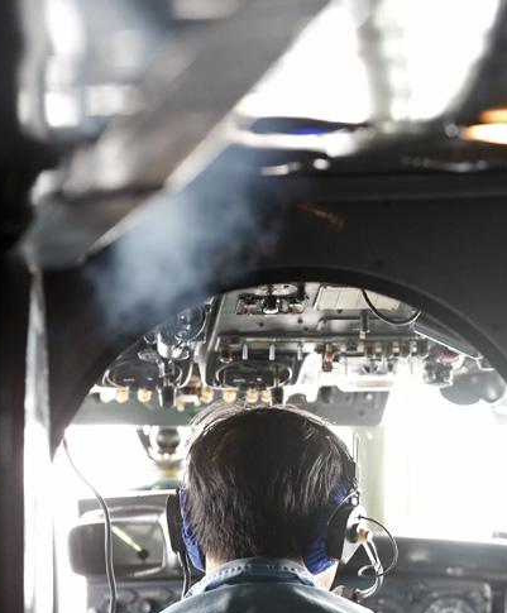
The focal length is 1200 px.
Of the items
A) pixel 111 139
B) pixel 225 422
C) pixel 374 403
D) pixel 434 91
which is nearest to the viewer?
pixel 111 139

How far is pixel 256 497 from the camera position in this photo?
2552 millimetres

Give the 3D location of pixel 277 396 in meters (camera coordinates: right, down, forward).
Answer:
(0.09, 0.35, 4.72)

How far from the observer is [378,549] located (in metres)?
5.19

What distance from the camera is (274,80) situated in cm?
152

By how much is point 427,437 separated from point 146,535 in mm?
6323

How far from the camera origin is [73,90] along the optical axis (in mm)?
1483

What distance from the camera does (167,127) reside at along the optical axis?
4.30 ft

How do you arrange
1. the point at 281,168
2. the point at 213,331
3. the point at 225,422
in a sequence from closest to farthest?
the point at 281,168, the point at 225,422, the point at 213,331

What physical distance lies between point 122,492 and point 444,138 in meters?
4.64

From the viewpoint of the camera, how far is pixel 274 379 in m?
4.38

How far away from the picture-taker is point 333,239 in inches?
85.6

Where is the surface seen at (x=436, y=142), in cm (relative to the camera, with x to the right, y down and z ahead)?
(28, -25, 185)

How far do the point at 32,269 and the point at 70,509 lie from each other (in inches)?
179

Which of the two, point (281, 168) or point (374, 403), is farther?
point (374, 403)

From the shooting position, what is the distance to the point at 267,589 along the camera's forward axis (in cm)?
242

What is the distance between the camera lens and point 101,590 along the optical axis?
18.1 ft

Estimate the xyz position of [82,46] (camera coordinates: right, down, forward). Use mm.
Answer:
(-196, -298, 1372)

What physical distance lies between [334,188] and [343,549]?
1001 millimetres

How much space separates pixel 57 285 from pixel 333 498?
86cm

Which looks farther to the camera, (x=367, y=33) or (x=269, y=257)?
(x=269, y=257)

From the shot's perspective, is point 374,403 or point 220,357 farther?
point 374,403

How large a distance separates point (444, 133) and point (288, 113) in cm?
26
